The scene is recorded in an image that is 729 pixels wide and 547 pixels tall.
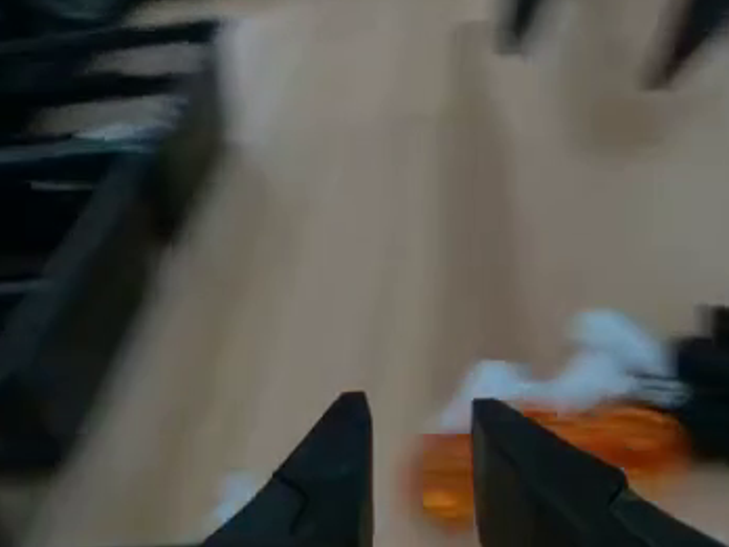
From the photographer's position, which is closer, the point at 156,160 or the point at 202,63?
the point at 156,160

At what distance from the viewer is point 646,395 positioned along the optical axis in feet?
0.574

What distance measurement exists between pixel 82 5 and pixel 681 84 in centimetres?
38.0

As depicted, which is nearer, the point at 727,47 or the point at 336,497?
the point at 336,497

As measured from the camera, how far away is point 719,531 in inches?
6.06

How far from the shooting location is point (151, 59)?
33.5 cm

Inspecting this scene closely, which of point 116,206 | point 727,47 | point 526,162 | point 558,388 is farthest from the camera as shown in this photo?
point 727,47

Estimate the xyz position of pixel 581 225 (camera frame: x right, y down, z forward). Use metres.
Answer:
(0.080, -0.017, 0.247)

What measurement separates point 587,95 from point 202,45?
180 millimetres

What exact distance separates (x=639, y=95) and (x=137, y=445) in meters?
0.255

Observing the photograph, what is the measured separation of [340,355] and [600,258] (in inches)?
3.74

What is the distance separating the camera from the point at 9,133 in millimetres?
367

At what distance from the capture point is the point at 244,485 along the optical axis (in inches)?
7.38

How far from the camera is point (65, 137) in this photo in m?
0.365

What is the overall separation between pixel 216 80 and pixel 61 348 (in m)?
0.160

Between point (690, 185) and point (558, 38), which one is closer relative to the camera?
point (690, 185)

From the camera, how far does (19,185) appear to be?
0.259 meters

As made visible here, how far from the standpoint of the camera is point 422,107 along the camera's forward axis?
332 mm

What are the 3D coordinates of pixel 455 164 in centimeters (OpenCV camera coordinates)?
(3.9, -4.6, 29.1)

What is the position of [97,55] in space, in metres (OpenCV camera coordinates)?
(-0.130, -0.106, 0.342)

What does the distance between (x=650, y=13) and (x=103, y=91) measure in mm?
288

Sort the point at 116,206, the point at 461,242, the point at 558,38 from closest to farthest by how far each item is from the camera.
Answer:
1. the point at 116,206
2. the point at 461,242
3. the point at 558,38

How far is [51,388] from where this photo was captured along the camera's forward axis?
0.193 meters
